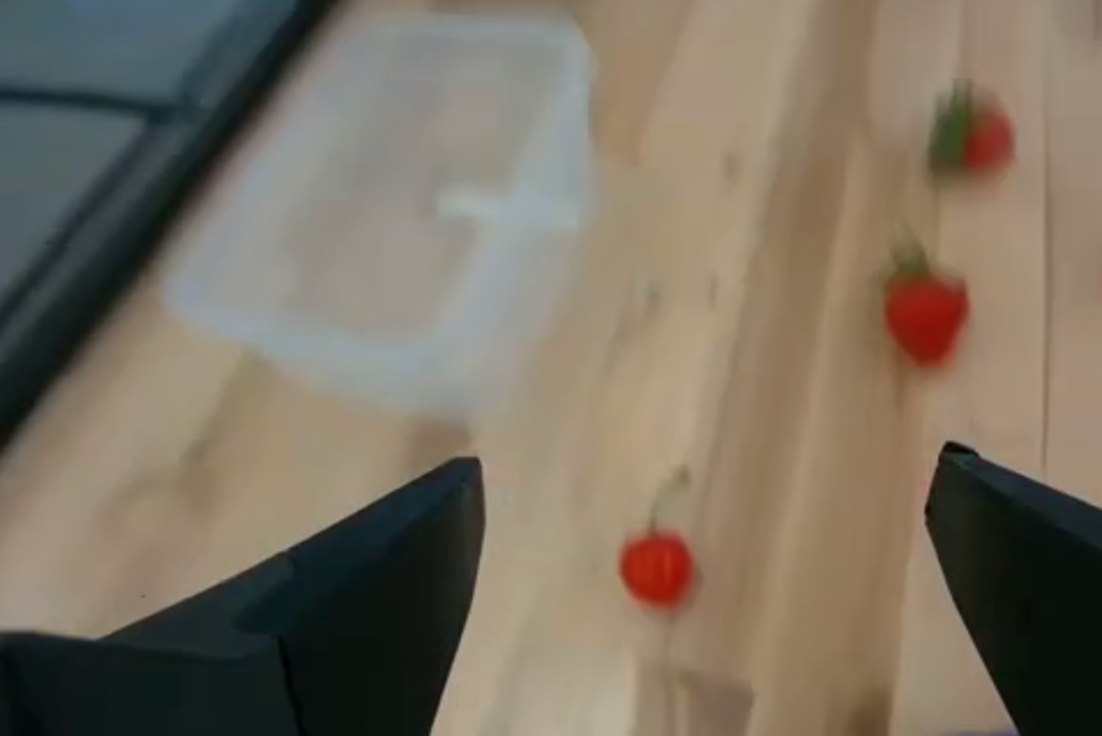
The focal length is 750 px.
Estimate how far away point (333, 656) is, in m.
0.065
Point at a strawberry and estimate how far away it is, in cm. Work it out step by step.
Position in the image: (925, 305)
Edges: (888, 280), (956, 336)
Size in the image = sqrt((956 - 888)**2 + (336 - 280)**2) = 88 px
True size ~ 3.5 cm
Depth = focal length * true size / size in the image = 750 * 3.5 / 88 = 29.8 cm
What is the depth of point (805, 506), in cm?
27.6
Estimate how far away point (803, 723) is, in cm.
23.9
